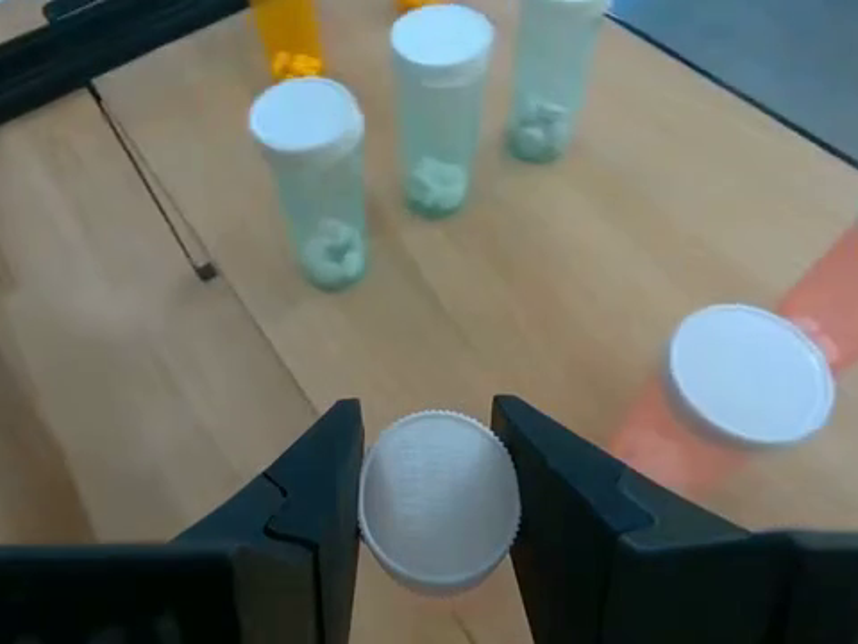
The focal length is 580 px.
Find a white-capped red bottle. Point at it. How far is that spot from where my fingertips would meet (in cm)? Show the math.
Where the fingertips would meet: at (432, 421), depth ≈ 10.9 cm
White-capped red bottle: at (438, 501), depth ≈ 8.5 cm
Forward = object depth - fingertip depth = 8.5 - 10.9 = -2.4 cm
Right of the fingertips ≈ -0.1 cm
Down from the fingertips ≈ 0.8 cm
Distance = √(forward² + right² + down²) = √((-2.4)² + (-0.1)² + 0.8²) = 2.5 cm
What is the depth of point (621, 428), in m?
0.153
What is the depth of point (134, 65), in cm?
25.4
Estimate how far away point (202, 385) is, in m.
0.337
